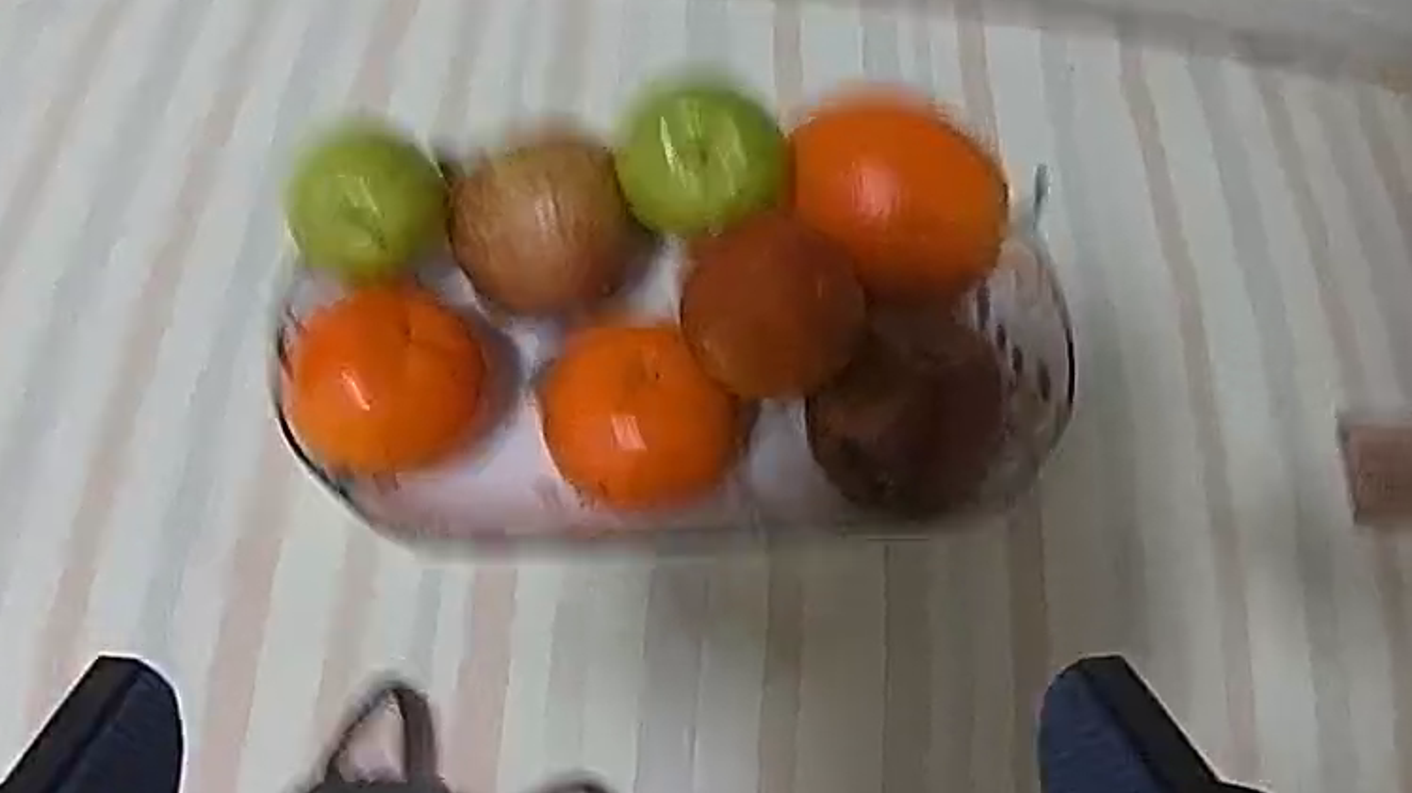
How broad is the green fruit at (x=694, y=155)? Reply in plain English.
To fit around the green fruit at (x=694, y=155), the fingers should spread 5.2 centimeters.

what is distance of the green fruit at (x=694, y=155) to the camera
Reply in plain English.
The camera sees the green fruit at (x=694, y=155) at a depth of 34.4 centimeters.

